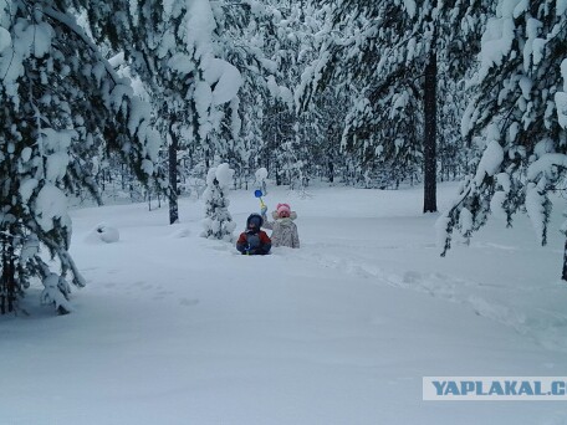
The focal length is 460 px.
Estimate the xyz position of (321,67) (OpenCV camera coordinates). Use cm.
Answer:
(91, -352, 1128)

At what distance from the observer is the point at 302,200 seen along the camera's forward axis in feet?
80.0

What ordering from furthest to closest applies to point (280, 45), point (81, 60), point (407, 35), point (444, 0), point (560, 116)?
point (280, 45) > point (407, 35) > point (444, 0) > point (81, 60) > point (560, 116)

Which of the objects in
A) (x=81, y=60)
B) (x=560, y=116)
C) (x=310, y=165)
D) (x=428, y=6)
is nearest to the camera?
(x=560, y=116)

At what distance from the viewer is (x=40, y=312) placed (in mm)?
4835

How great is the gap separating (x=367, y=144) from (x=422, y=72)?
8.58ft

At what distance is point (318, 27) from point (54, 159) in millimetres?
28781

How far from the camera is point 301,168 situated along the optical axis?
31833 millimetres

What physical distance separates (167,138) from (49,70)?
1295cm

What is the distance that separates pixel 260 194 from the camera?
11595mm

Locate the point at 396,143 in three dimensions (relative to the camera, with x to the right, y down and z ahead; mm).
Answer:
(3312, -2045, 13888)

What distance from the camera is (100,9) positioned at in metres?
4.42

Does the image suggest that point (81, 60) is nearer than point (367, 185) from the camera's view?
Yes

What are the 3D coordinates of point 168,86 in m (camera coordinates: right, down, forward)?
(-1.07, -1.17, 4.21)

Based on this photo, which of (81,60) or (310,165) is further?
(310,165)

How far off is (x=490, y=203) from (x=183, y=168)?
2876 centimetres

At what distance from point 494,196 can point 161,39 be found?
11.1 ft

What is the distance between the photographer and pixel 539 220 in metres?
4.22

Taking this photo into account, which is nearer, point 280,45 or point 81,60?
point 81,60

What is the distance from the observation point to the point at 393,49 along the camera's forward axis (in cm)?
1259

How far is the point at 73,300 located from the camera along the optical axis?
532 centimetres

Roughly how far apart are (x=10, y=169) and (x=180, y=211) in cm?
1780

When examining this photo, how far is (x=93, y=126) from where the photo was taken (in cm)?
477
